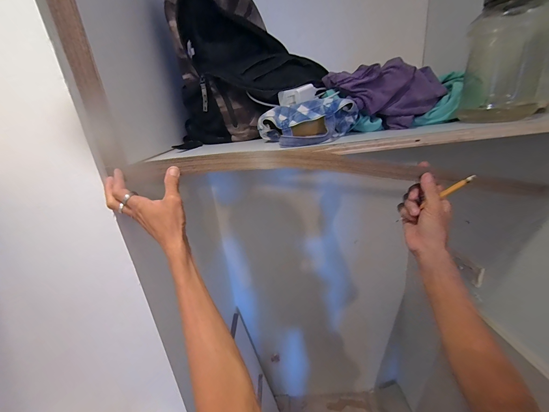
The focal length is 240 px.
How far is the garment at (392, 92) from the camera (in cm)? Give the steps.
Opposite edges: (325, 86), (445, 87)
Physical span ~ 24.6 cm
Span in pixels = sqrt((445 - 325)**2 + (87 - 86)**2) = 120 px
Depth = focal length * physical span / span in pixels = 240 * 24.6 / 120 = 49.2 cm
